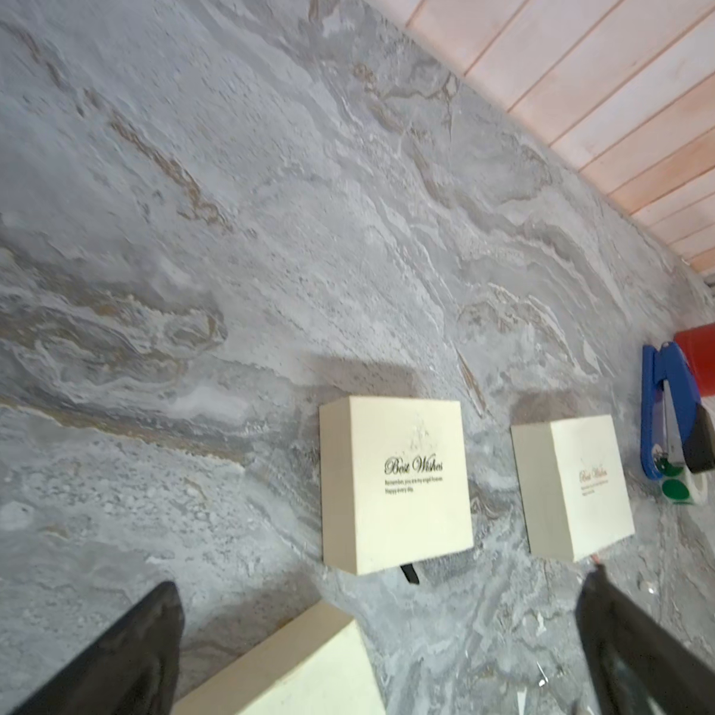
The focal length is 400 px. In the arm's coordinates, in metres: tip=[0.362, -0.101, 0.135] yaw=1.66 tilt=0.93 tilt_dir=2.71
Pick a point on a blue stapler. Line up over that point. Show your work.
Blue stapler: pixel (677, 433)
Spot straight below the gripper: (238, 547)
Error right in the image ≈ 0.431 m
Error up in the image ≈ 0.079 m
Image right, in the arm's axes = (cos(yaw), sin(yaw)) = (cos(1.66), sin(1.66)) = (-0.089, 0.996)
Image up, in the arm's axes = (-sin(yaw), cos(yaw)) = (-0.996, -0.089)
Move = error right × image right + error up × image up = 0.431 × (-0.089, 0.996) + 0.079 × (-0.996, -0.089) = (-0.117, 0.422) m
New position = tip + move = (0.362, -0.101) + (-0.117, 0.422) = (0.245, 0.321) m
Length of the move = √((-0.117)² + 0.422²) = 0.438 m
Lined up before the move (within 0.02 m)? 0.438 ≥ 0.02, so no
